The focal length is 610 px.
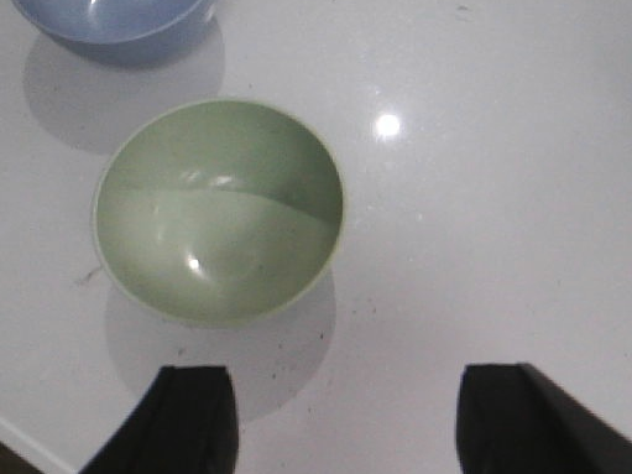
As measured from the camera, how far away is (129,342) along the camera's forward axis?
357mm

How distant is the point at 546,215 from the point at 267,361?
0.637ft

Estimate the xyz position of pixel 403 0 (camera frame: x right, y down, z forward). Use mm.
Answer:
(63, -170, 442)

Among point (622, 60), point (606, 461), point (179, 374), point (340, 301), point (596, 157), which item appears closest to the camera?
point (606, 461)

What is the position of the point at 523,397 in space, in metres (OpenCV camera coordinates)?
(0.034, 0.026, 0.097)

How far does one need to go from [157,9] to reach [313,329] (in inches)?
10.13

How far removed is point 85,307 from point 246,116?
14.7 cm

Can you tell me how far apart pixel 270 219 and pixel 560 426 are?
0.301 metres

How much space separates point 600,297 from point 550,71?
0.527 ft

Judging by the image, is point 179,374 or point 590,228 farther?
point 590,228

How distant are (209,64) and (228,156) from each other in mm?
87

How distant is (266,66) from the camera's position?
424 millimetres

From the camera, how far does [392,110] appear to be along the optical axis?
41.0 centimetres

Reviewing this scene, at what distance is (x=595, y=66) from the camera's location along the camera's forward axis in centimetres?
41.9

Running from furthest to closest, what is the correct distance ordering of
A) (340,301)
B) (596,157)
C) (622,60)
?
(622,60), (596,157), (340,301)

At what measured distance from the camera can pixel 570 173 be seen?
1.281ft

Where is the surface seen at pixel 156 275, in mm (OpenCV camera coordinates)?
(-91, 22, 349)

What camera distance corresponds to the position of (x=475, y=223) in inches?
14.93

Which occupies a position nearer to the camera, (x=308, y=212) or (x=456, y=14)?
(x=308, y=212)

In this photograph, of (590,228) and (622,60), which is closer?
(590,228)

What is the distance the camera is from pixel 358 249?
1.227 ft

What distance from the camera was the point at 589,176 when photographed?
0.389 meters

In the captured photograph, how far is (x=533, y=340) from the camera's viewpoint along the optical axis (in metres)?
0.352
